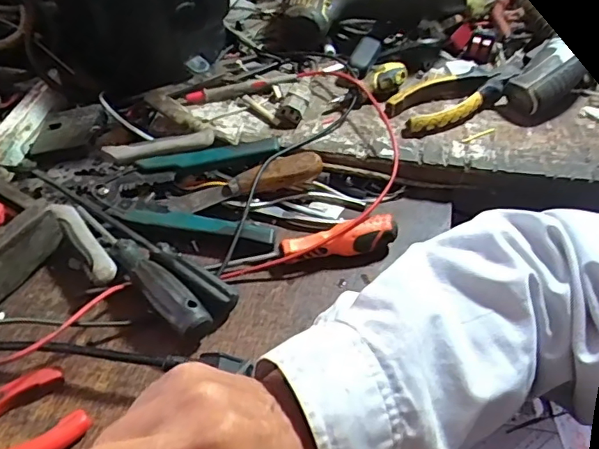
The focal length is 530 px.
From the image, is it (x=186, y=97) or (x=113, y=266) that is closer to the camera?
(x=113, y=266)

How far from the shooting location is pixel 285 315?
389 millimetres

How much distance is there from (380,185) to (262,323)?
0.576 feet

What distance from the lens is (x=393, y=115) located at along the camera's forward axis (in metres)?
0.520

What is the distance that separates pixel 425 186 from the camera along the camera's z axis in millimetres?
484

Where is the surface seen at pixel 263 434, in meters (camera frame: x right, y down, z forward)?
(-0.015, 0.087, 0.220)

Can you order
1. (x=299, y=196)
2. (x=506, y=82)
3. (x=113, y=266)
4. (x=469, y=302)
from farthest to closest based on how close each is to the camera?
(x=506, y=82) > (x=299, y=196) > (x=113, y=266) > (x=469, y=302)

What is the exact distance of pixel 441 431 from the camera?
286 mm

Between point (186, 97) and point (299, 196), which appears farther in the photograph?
point (186, 97)

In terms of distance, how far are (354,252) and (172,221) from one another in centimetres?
14.8

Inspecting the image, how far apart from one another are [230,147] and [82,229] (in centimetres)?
14.3

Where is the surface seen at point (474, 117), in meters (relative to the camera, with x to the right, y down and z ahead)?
(0.170, -0.104, 0.515)

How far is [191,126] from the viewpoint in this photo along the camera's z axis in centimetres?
48.6

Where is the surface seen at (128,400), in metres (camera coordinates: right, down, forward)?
(-0.109, 0.112, 0.339)

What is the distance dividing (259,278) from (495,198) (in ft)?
0.744

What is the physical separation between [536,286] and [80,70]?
47.7cm

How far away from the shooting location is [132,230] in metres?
0.418

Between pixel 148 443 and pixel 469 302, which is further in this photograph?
pixel 469 302

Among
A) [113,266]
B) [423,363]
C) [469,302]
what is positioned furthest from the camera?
[113,266]

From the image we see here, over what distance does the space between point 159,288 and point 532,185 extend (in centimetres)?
32.4

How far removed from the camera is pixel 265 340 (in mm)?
374

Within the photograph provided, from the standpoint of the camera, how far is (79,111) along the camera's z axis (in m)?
0.505

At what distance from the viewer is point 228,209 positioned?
45.7 cm
